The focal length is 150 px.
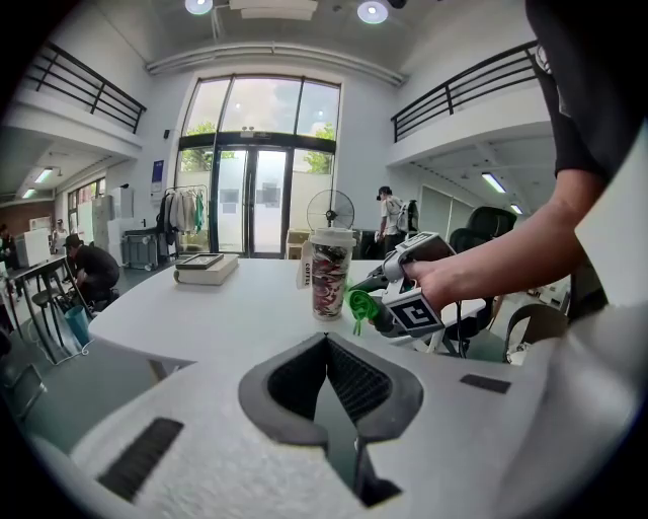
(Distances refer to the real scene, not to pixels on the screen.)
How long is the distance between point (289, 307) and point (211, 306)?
19.2 cm

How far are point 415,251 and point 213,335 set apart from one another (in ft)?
1.249

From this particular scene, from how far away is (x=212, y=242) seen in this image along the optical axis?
9.740 feet

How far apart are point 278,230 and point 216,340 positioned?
3287mm

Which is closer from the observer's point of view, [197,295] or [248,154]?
[197,295]

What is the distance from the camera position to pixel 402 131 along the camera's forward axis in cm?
271.0

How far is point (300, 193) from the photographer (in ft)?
10.514

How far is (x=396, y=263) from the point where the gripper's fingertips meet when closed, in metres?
0.148

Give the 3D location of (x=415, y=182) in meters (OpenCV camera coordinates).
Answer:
(2.390, -1.961, 3.412)

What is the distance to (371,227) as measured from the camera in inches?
135.21

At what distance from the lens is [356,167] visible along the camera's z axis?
3042mm

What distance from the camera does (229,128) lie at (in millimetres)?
2420

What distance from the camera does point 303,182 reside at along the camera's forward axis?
316.8 centimetres

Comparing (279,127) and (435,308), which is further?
(279,127)

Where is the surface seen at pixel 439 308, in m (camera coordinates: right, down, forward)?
(0.142, 0.063, 0.156)

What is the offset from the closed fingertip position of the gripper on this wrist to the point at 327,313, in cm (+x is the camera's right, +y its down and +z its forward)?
(-0.1, 6.5, 20.2)

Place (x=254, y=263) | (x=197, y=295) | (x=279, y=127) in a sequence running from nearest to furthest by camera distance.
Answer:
(x=197, y=295) → (x=254, y=263) → (x=279, y=127)

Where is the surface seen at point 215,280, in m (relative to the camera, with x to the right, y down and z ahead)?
(-0.332, 0.069, 0.404)

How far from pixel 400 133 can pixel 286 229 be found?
354.0 cm

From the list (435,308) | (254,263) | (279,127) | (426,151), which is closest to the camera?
(435,308)

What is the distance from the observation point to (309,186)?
3216mm

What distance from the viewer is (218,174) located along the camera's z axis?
8.731 feet

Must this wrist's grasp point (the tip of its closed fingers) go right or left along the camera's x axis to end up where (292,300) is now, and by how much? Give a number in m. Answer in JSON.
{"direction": "left", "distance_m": 0.093}

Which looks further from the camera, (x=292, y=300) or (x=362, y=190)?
(x=362, y=190)

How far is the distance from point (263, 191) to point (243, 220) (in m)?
0.775

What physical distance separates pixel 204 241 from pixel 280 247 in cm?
186.5

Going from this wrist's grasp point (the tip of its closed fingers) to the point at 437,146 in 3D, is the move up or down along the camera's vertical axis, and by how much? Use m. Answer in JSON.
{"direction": "up", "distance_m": 1.869}
